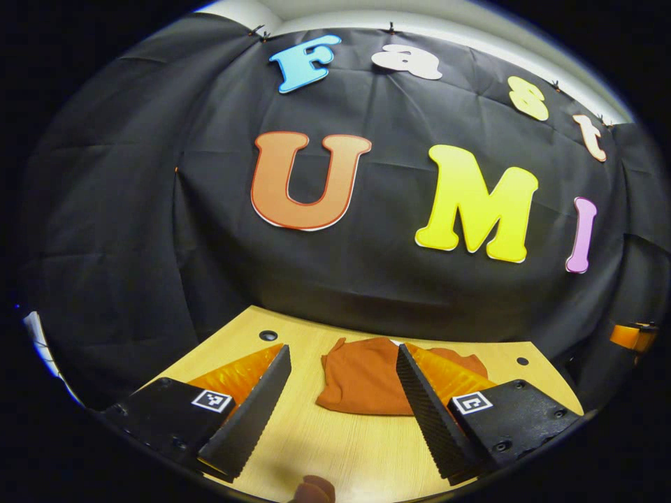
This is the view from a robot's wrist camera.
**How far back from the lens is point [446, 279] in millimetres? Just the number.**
532

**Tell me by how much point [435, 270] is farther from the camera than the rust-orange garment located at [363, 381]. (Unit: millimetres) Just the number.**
106

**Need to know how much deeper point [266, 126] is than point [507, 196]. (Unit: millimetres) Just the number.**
98

